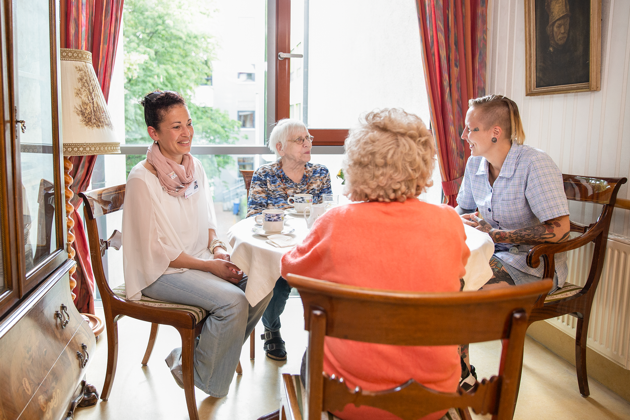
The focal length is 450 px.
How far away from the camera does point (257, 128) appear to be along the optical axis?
10.9 ft

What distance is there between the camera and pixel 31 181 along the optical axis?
154 cm

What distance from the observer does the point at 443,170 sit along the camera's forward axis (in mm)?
3162

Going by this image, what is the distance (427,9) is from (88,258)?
273 centimetres

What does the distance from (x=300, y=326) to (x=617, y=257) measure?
1.78m

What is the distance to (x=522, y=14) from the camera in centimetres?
279

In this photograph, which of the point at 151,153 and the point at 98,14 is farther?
the point at 98,14

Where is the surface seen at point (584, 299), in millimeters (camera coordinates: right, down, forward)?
(1220, 408, 2043)

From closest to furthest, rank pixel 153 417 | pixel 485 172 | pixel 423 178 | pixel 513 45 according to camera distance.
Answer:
pixel 423 178 → pixel 153 417 → pixel 485 172 → pixel 513 45

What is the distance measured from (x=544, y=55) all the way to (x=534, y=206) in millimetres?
1067

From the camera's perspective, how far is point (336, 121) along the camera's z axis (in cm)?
336

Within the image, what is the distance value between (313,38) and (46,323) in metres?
2.51

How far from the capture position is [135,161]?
317cm

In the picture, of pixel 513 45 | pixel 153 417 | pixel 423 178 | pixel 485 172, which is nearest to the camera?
pixel 423 178

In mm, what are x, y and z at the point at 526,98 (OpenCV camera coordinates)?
(1323, -699, 2818)

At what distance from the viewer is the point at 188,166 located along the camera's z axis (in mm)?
2143

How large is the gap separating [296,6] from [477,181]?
1785 millimetres

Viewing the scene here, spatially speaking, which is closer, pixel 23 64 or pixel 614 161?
pixel 23 64

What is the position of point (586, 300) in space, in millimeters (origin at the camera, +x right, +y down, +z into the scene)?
(1232, 410, 2047)

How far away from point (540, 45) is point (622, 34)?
542mm

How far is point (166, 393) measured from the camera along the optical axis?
2121mm

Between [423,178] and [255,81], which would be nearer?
[423,178]

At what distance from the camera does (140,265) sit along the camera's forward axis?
74.7 inches
